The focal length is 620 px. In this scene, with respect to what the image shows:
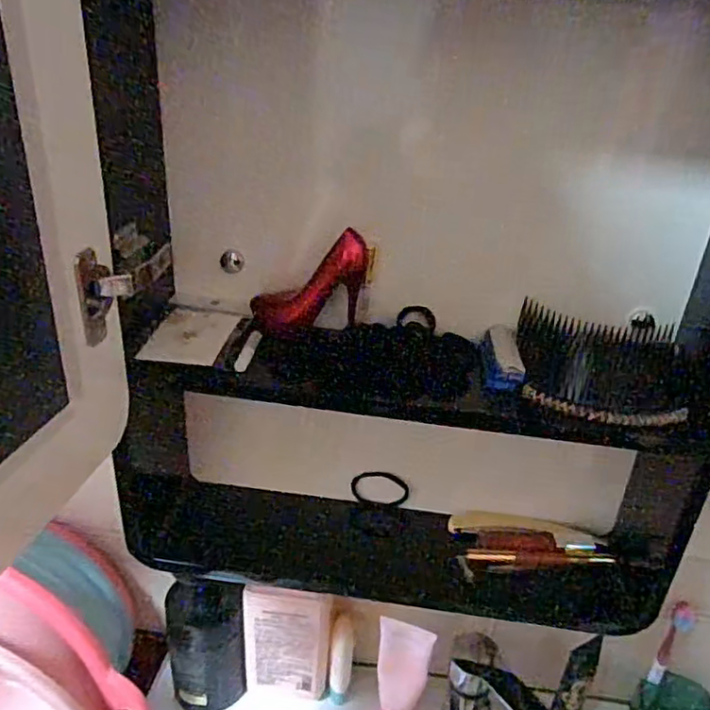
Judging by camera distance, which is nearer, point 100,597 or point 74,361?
point 74,361

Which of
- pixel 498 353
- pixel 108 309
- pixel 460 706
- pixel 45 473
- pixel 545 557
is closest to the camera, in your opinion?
pixel 45 473

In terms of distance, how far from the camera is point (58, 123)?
0.345 m

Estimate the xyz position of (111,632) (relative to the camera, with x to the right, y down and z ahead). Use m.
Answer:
(-0.269, 0.309, 0.702)

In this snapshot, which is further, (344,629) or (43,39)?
(344,629)

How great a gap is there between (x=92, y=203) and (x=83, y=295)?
0.183ft

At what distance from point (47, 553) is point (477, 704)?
464 mm

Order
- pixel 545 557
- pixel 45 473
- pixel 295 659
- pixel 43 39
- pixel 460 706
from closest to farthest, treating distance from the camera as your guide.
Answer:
1. pixel 43 39
2. pixel 45 473
3. pixel 545 557
4. pixel 460 706
5. pixel 295 659

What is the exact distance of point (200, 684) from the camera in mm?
686

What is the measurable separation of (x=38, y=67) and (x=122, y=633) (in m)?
0.611

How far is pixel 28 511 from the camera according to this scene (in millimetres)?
369

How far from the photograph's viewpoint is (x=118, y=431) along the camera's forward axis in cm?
46.0

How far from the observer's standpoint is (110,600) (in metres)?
0.708

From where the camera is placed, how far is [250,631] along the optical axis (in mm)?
667

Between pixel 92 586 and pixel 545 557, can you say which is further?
pixel 92 586

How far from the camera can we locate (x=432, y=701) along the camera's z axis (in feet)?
2.301

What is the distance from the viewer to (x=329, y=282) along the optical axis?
48.3cm

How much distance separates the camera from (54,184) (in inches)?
13.85

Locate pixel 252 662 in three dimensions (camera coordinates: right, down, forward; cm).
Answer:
(-11.5, 34.8, 70.3)

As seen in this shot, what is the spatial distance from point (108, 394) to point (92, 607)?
0.371 meters

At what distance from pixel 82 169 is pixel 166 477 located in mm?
278

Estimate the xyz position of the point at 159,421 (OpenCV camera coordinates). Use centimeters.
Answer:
(-16.8, 5.8, 54.8)

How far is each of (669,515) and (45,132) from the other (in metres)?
0.484
